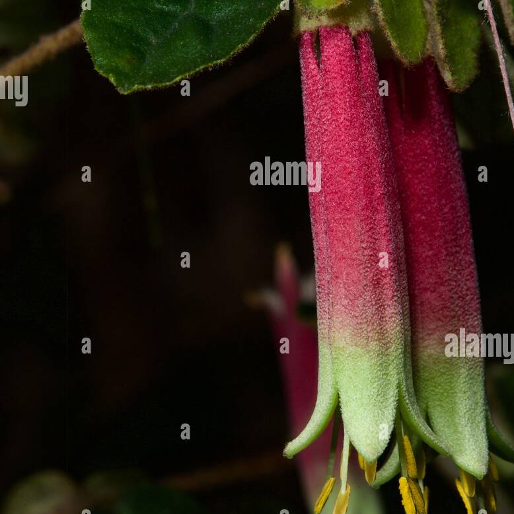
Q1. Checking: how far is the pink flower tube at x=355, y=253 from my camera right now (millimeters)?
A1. 113 millimeters

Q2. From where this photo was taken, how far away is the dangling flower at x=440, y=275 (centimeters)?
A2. 11.7 centimeters

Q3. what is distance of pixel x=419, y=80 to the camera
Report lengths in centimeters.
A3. 11.7 centimeters

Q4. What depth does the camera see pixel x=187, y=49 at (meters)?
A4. 0.109 meters

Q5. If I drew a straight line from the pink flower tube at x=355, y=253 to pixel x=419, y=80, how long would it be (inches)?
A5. 0.6 inches

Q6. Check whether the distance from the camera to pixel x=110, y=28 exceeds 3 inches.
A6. Yes

